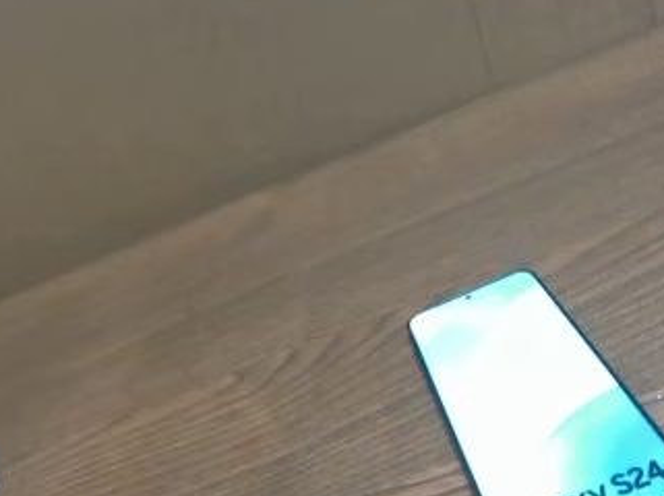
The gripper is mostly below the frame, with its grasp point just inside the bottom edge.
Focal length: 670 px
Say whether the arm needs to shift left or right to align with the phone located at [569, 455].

right

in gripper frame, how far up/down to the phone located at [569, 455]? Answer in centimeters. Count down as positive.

11.8

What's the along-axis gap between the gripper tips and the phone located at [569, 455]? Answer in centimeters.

13.1

